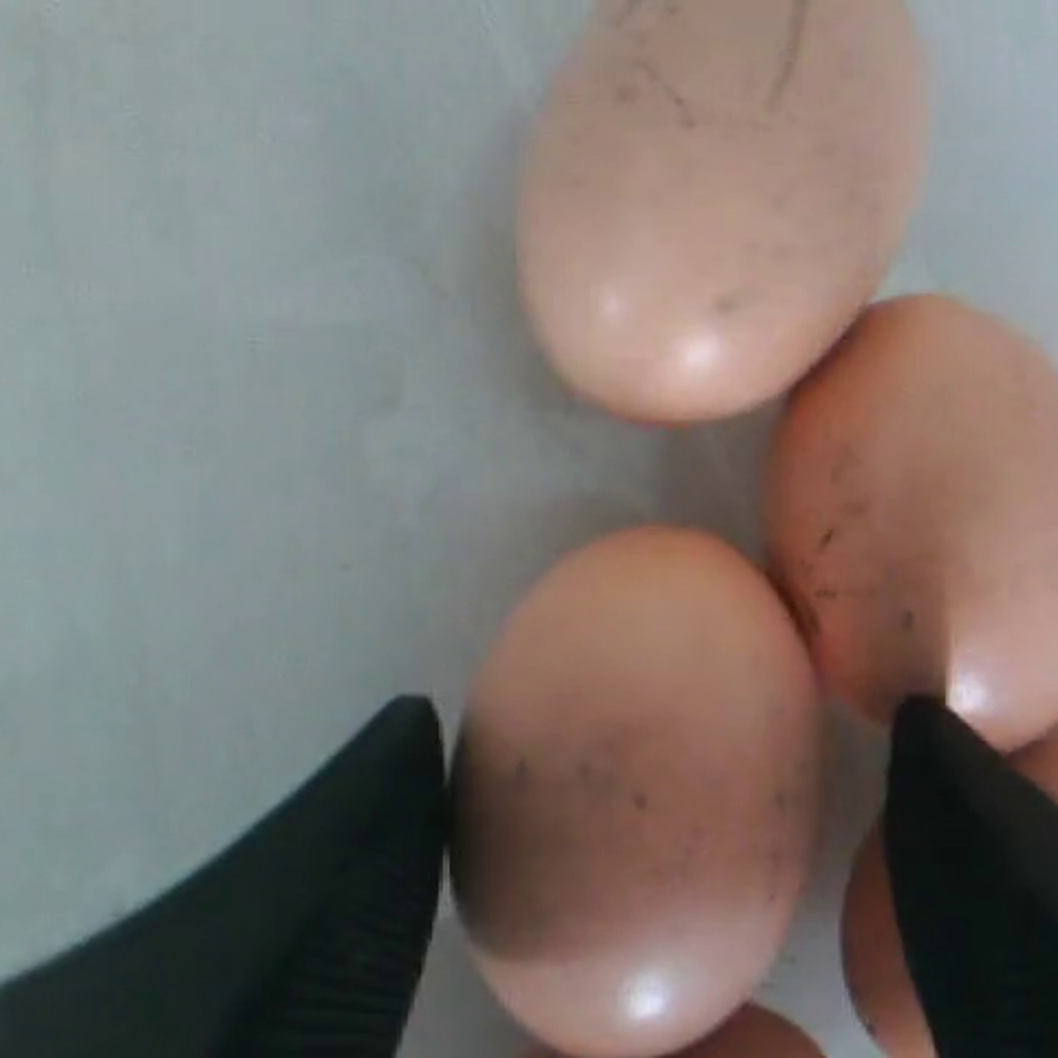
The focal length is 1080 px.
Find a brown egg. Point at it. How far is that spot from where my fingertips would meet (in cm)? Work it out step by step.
Where the fingertips would meet: pixel (681, 770), depth ≈ 12.0 cm
Brown egg: pixel (638, 787), depth ≈ 10.2 cm
Ahead = object depth − fingertip depth = 10.2 − 12.0 = -1.8 cm
Right of the fingertips ≈ -0.4 cm
Down from the fingertips ≈ -0.3 cm
Distance = √(ahead² + right² + down²) = √((-1.8)² + (-0.4)² + (-0.3)²) = 1.9 cm
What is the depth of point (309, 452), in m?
0.14
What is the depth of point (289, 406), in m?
0.14
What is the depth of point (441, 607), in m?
0.14
